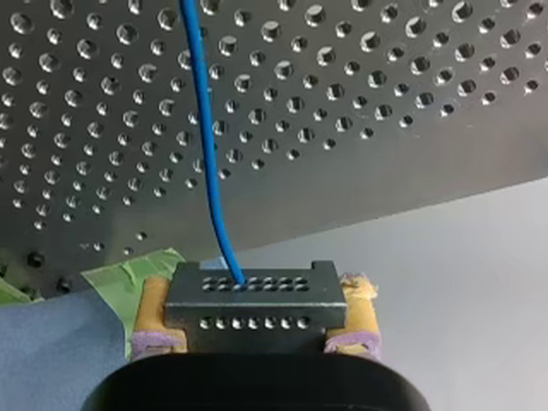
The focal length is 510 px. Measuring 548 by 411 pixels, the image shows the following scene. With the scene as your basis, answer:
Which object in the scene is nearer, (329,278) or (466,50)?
(329,278)

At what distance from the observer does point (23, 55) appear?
9.10 inches

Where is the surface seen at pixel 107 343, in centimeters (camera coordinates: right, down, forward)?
(-14.1, 11.6, 42.7)

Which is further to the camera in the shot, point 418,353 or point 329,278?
point 418,353

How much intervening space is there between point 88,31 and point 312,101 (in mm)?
109

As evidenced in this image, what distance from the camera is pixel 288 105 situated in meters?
0.26

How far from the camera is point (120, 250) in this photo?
0.33 metres

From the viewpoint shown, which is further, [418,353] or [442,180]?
[418,353]

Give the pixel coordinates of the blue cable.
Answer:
(206, 146)

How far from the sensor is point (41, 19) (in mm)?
220

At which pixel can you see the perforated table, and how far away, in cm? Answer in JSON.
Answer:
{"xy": [399, 112], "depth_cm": 26.6}

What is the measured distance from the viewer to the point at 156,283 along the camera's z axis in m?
0.12

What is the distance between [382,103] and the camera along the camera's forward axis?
262 millimetres

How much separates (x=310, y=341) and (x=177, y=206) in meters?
0.21

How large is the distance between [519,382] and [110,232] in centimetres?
43.1

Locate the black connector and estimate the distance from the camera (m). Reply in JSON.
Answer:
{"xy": [256, 295], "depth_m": 0.109}

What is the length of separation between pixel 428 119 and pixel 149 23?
0.476 ft

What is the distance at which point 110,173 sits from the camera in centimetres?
28.7

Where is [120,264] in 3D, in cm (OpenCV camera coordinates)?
(-10.2, 3.9, 33.9)

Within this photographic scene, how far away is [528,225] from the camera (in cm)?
34.5
